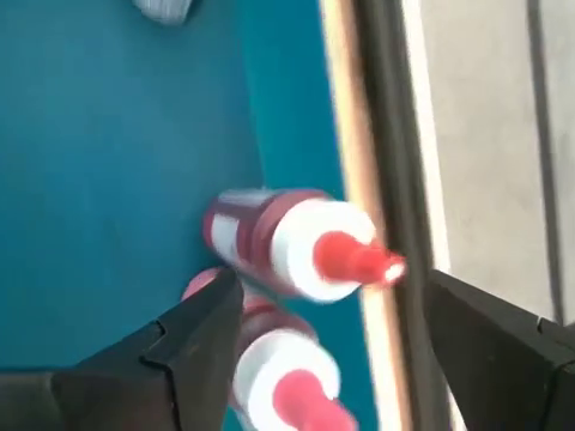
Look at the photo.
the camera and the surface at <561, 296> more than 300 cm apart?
nope
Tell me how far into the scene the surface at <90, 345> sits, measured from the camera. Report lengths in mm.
It's 180 mm away.
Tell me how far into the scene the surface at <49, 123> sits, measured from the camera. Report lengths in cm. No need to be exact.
Roughly 17 cm.
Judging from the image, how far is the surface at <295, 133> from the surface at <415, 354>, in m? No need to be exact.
Somewhere around 0.17 m.
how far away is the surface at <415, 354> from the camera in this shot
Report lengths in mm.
It's 251 mm away.
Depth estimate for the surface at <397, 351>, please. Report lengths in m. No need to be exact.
Roughly 0.25 m.
